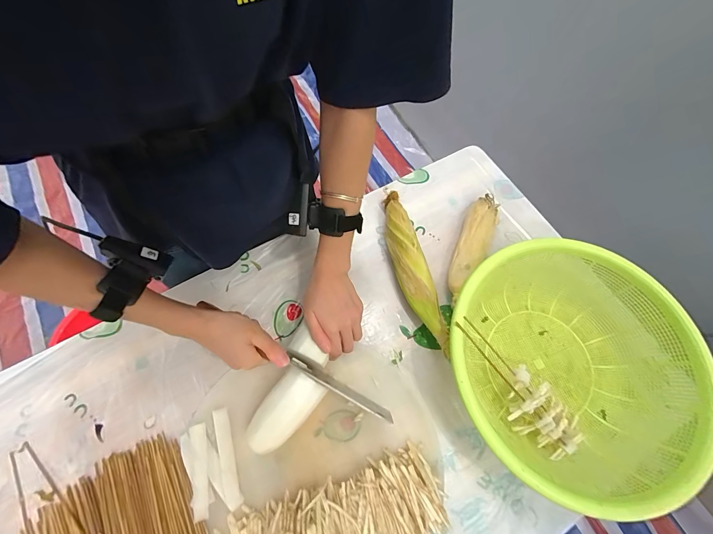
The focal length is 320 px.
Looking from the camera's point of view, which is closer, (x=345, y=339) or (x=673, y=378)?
(x=345, y=339)

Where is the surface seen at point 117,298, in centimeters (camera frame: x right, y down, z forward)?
(-23.3, 3.1, 31.1)

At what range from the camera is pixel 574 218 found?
1241 mm

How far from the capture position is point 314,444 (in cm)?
44.1

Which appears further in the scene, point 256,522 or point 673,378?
point 673,378

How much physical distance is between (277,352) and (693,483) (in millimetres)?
488

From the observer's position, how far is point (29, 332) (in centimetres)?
111.3

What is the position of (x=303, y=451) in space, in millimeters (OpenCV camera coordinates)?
(-72, 253, 436)

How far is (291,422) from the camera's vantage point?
40.7cm

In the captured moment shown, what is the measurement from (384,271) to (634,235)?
111.9 cm

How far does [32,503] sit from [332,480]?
0.38 meters

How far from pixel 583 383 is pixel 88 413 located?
72.5 centimetres

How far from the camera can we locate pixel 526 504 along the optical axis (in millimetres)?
425

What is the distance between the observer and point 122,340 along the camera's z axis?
0.48m

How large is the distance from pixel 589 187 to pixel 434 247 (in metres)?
0.95

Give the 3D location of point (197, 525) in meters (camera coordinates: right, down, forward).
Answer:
(-0.196, 0.320, 0.394)

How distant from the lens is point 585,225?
4.056ft

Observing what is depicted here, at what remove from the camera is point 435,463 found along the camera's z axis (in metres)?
0.44

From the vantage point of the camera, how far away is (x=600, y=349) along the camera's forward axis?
507 millimetres

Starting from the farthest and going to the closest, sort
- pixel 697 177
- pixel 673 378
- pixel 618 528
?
pixel 618 528
pixel 697 177
pixel 673 378

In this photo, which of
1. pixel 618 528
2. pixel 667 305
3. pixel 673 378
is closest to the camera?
pixel 667 305

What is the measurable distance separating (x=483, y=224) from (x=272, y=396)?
1.367 feet

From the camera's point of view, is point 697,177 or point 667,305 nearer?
point 667,305
